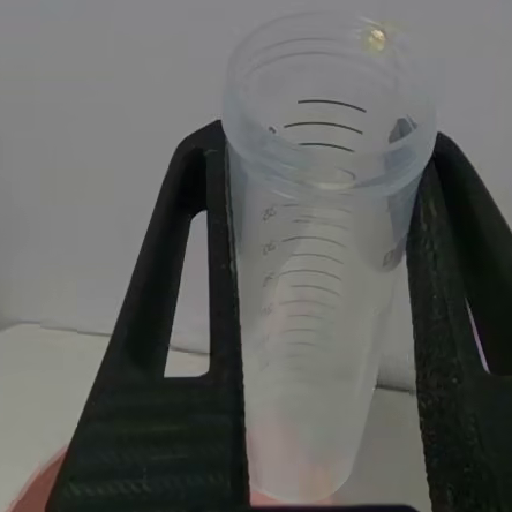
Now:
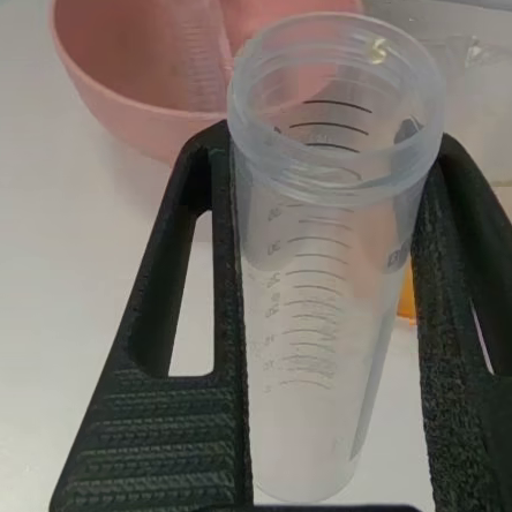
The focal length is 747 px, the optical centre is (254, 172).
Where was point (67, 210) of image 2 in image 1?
out of view
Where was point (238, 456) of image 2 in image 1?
on the gripper
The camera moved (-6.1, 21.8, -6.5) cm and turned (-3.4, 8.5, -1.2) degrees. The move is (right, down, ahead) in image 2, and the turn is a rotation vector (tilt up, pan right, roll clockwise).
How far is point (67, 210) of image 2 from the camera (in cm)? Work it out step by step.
Match in image 1: out of view, so can't triangulate
Estimated depth ≈ 37.9 cm
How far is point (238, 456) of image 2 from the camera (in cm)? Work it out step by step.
Match in image 1: it moves with the camera, so can't triangulate
Estimated depth ≈ 7.1 cm
